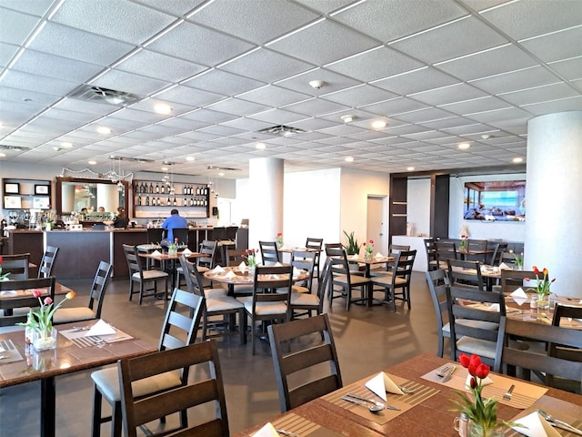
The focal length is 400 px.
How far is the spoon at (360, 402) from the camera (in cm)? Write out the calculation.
Edges: (341, 398), (384, 408)
Actual size parallel to the image plane ≈ 18.4 cm
Size in pixels = sqrt((384 - 341)^2 + (408 - 398)^2) = 44 px
Distance from the camera = focal length * actual size / size in pixels = 400 * 18.4 / 44 = 167.3 cm
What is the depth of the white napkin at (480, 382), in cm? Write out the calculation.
Edges: (465, 386), (493, 381)
Actual size parallel to the image plane ≈ 13.9 cm
Size in pixels = sqrt((493 - 465)^2 + (386 - 381)^2) = 28 px
Distance from the camera = focal length * actual size / size in pixels = 400 * 13.9 / 28 = 198.6 cm
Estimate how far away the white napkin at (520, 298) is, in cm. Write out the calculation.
Edges: (514, 290), (524, 303)
Actual size parallel to the image plane ≈ 16.3 cm
Size in pixels = sqrt((524 - 514)^2 + (303 - 290)^2) = 16 px
Distance from the camera = focal length * actual size / size in pixels = 400 * 16.3 / 16 = 407.5 cm
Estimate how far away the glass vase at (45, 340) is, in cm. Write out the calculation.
Edges: (31, 339), (57, 339)
Actual size parallel to the image plane ≈ 15.3 cm
Size in pixels = 57 - 31 = 26 px
Distance from the camera = focal length * actual size / size in pixels = 400 * 15.3 / 26 = 235.4 cm
